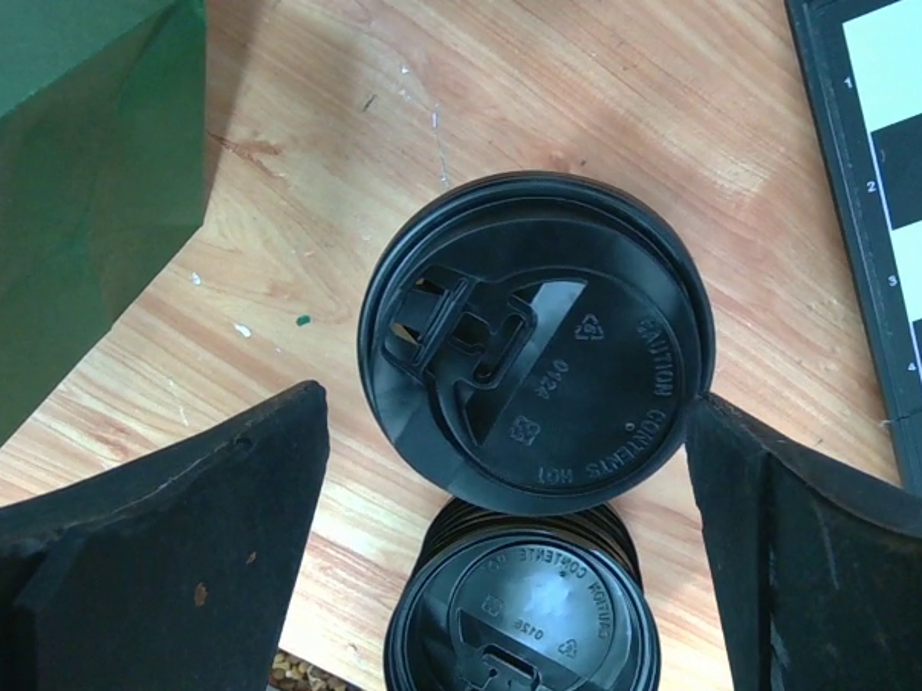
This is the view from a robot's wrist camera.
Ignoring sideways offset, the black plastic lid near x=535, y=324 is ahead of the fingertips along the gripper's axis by 1.5 cm.
